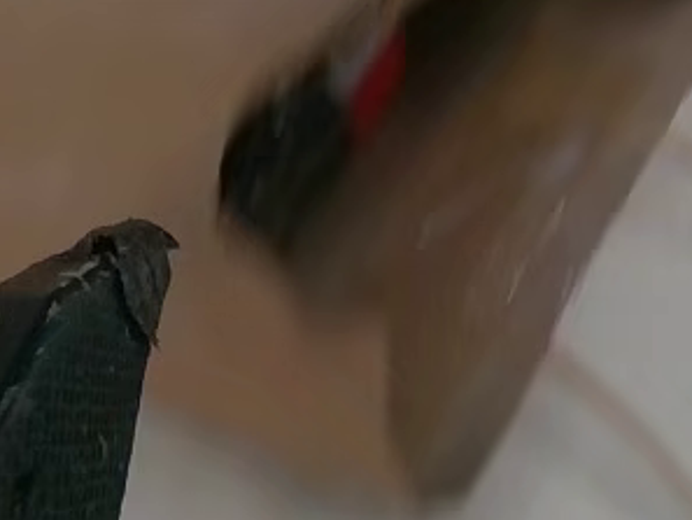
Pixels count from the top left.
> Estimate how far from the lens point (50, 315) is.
76mm
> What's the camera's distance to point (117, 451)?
90mm
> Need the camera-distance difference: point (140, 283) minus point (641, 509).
-115mm
